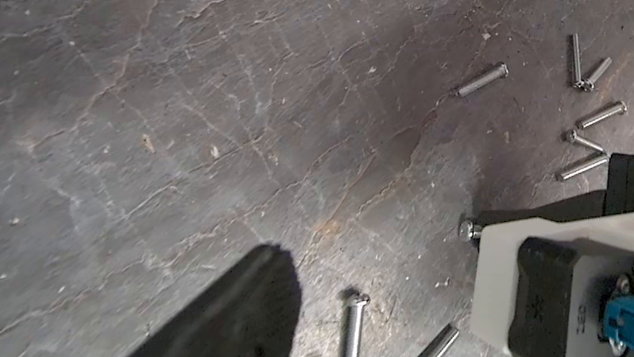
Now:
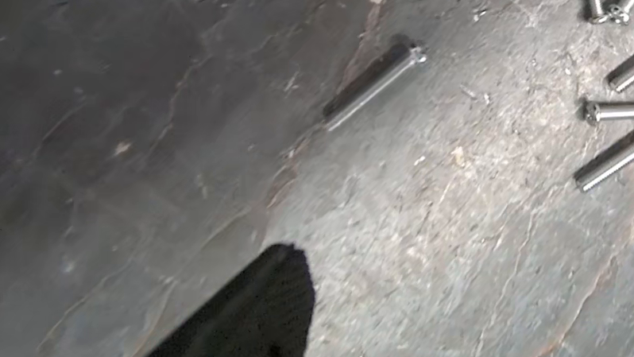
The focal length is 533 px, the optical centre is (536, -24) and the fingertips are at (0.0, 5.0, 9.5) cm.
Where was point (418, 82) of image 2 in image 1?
[496, 87]
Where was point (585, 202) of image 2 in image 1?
[560, 189]
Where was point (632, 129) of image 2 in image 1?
[586, 154]
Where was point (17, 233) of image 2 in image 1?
[322, 95]
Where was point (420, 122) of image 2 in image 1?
[493, 109]
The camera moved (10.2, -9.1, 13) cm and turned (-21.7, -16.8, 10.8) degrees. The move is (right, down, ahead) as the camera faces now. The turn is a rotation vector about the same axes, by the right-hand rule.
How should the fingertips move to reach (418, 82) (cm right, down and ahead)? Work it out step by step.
Same point in image 1: (496, 87)
Lens distortion: small
With the camera's turn undone = (496, 87) rotated by (21.7, 16.8, -10.8) degrees = (658, -127)
Shift in x = 658 - 418 = 240 px
Pixels from centre = 658 - 536 = 122 px
Depth = (focal length × move right - pixels from centre × move ahead) / shift = (533 × 10.2 - 122 × 13) / 240 = (5436.6 - 1586) / 240 = 3850.6 / 240 = 16.0 cm
Right of the camera ≈ -3.5 cm
Down from the camera ≈ 3.0 cm
Offset = (right, down, depth) - fingertips = (-3.5, 3.0, 16.0) - (0.0, 5.0, 9.5) = (-3.5, -2.0, 6.5) cm
If I closed now, would that point be between the fingertips? no
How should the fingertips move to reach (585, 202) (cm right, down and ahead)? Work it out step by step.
Same point in image 1: (560, 189)
Lens distortion: small
With the camera's turn undone = (560, 189) rotated by (21.7, 16.8, -10.8) degrees = (738, -40)
Shift in y = -40 - 202 = -242 px
Pixels from centre = -40 - (-24) = -16 px
Depth = (focal length × move down - pixels from centre × move ahead) / shift = (533 × (-9.1) - (-16) × 13) / (-242) = (-4850.3 - (-208)) / (-242) = -4642.3 / (-242) = 19.2 cm
Right of the camera ≈ 1.8 cm
Down from the camera ≈ 7.6 cm
Offset = (right, down, depth) - fingertips = (1.8, 7.6, 19.2) - (0.0, 5.0, 9.5) = (1.8, 2.6, 9.7) cm
If I closed now, would that point be between the fingertips? no
